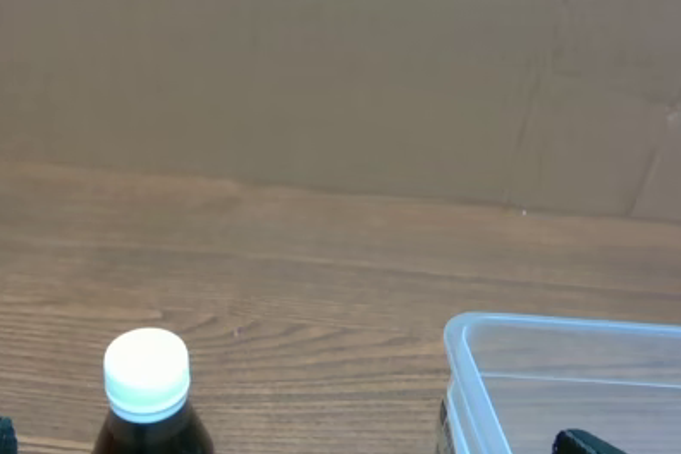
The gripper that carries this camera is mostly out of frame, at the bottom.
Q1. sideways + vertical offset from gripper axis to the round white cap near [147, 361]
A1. 4.6 cm left and 4.8 cm down.

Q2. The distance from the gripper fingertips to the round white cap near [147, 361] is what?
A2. 11.0 cm.

